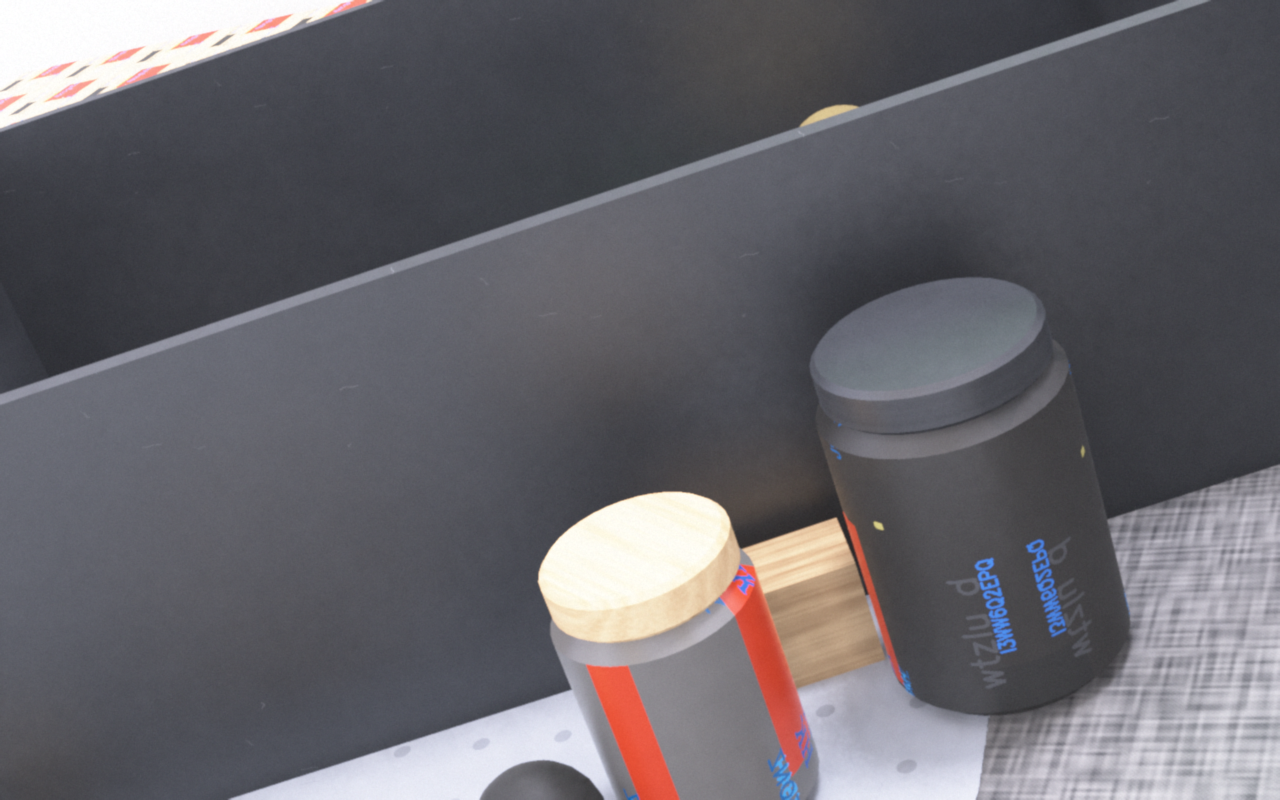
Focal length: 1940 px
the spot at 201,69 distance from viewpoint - 98.0cm
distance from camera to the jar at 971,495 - 56.1cm
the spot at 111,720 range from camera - 68.1cm
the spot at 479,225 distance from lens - 102.8cm
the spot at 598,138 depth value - 101.3cm
